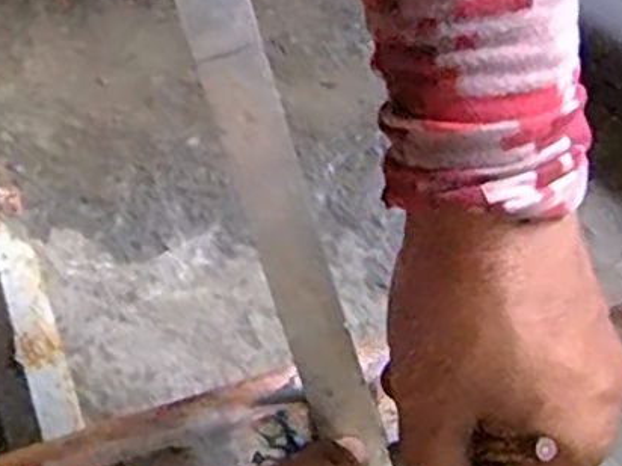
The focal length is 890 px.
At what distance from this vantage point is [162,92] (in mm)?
520

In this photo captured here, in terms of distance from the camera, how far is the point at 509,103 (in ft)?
0.726

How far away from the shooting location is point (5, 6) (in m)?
0.552

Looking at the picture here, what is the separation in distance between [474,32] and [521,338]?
0.087 meters

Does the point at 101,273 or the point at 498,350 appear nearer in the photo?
the point at 498,350

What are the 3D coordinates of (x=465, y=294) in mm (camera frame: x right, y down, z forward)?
(43, 17, 244)

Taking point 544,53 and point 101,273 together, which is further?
point 101,273

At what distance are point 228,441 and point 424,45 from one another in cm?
22.2

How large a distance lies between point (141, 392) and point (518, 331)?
25.6 centimetres

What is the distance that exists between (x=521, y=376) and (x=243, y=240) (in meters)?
0.255

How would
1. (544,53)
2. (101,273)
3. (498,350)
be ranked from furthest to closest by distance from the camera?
(101,273) > (498,350) > (544,53)

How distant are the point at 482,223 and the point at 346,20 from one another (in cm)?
33.3

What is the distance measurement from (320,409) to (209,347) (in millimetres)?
98

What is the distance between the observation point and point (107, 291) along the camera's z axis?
47.4cm

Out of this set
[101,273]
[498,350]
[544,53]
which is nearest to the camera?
[544,53]

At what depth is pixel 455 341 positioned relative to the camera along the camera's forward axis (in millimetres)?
254

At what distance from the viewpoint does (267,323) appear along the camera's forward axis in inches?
18.22

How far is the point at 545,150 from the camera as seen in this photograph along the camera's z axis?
0.227 metres

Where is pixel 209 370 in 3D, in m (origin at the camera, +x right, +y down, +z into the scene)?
(-0.050, 0.069, 0.454)

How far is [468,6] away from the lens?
0.211 meters

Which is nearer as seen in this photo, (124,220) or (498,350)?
(498,350)

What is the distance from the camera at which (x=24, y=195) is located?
499 millimetres

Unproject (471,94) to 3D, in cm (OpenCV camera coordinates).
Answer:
(4.0, -3.5, 21.9)
